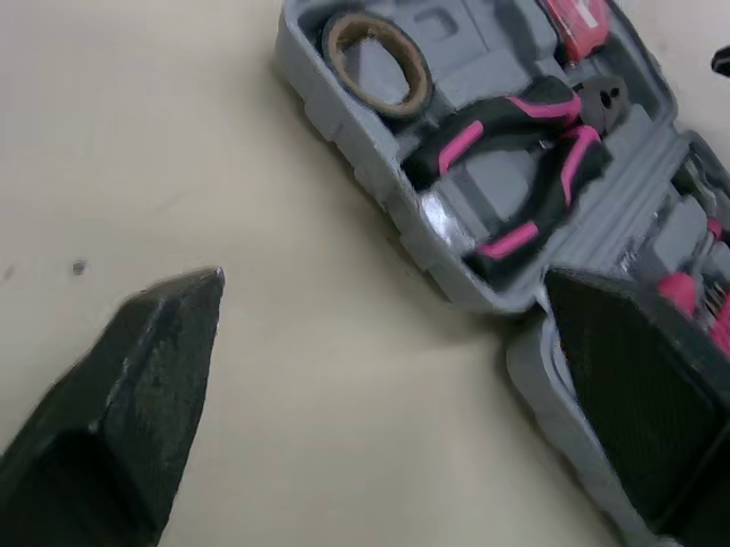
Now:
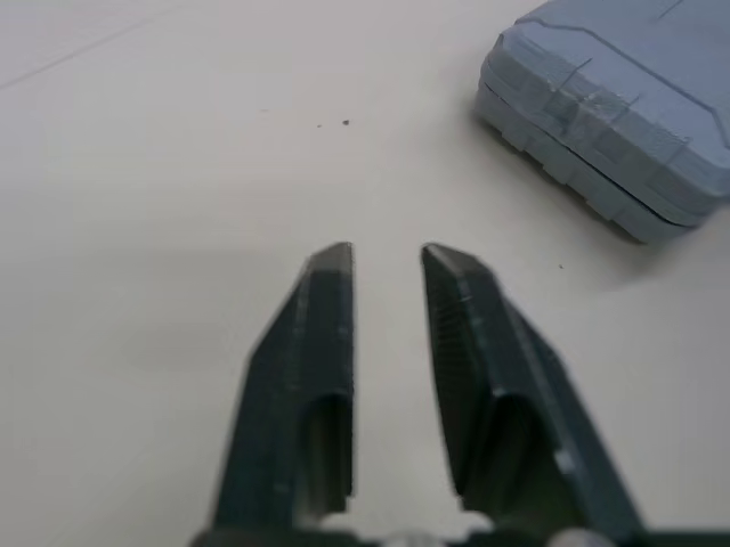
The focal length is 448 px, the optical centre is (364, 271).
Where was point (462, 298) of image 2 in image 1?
on the gripper
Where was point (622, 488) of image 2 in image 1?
on the gripper
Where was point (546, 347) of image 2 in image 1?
on the gripper
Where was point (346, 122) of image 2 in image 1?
out of view
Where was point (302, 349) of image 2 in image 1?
on the gripper
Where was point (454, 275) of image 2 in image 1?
on the gripper
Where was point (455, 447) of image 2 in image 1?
on the gripper
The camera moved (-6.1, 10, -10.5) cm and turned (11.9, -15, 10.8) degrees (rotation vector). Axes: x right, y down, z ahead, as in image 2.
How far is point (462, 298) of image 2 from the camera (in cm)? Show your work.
Same point in image 1: it moves with the camera, so can't triangulate
Depth by eye ≈ 7.0 cm
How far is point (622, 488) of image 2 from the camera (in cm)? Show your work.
Same point in image 1: it moves with the camera, so can't triangulate
Depth by eye ≈ 5.9 cm
